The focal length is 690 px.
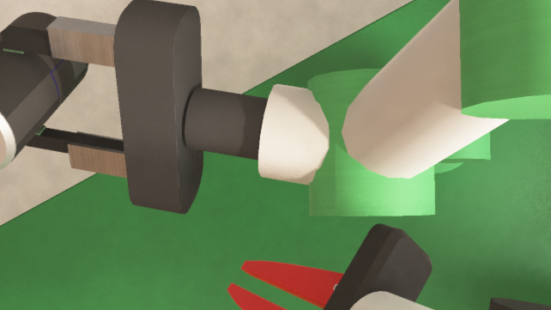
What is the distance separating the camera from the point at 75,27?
45.2 cm

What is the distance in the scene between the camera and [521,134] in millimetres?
780

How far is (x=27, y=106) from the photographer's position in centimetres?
46.2

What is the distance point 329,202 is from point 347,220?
35.5 cm

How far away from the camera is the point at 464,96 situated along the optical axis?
284 mm

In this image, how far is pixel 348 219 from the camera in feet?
2.560

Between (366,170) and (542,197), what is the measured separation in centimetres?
43.4

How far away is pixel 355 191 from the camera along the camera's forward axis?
0.421 metres

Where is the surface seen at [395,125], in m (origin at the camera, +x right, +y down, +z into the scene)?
(0.065, -0.016, 0.371)

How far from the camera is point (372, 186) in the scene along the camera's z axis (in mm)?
419

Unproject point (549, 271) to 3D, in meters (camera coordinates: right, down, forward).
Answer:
(0.308, 0.131, 0.769)

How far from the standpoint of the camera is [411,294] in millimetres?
419

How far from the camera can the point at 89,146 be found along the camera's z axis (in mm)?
506

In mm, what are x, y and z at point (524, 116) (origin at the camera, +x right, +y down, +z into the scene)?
(114, -18, 315)

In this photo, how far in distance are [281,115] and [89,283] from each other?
0.443 metres

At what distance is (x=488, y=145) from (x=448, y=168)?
0.301 ft
